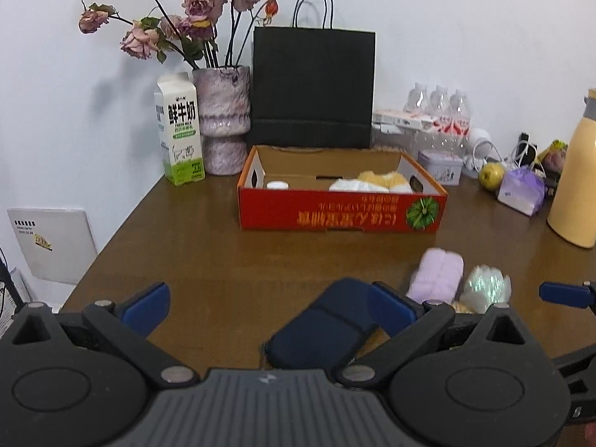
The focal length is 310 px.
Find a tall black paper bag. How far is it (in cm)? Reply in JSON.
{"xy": [312, 82], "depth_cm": 58.3}
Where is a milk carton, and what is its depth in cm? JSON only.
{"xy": [177, 110], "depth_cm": 56.9}
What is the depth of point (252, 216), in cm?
45.6
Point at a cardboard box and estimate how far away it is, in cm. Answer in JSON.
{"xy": [308, 207], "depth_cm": 44.2}
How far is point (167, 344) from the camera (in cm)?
27.3
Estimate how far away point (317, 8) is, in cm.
60.3
